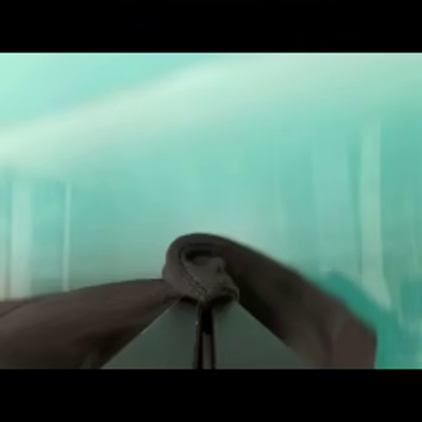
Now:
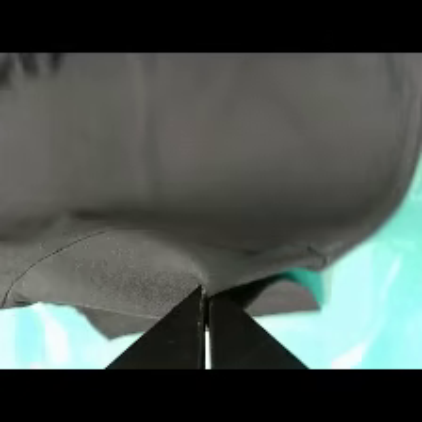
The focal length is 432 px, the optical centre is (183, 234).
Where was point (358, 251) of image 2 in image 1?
out of view
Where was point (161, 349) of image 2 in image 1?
on the gripper
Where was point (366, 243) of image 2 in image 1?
out of view
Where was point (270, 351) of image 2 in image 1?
on the gripper
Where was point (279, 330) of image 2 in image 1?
out of view
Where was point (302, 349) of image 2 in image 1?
out of view
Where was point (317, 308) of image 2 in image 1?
out of view
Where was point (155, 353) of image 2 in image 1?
on the gripper
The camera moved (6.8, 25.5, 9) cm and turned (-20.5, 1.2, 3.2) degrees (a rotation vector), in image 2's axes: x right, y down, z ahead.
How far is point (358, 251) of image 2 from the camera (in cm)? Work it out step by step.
In image 1: out of view, so can't triangulate
Estimated depth ≈ 28.2 cm
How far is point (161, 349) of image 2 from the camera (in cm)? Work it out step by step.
In image 1: it moves with the camera, so can't triangulate
Estimated depth ≈ 11.2 cm
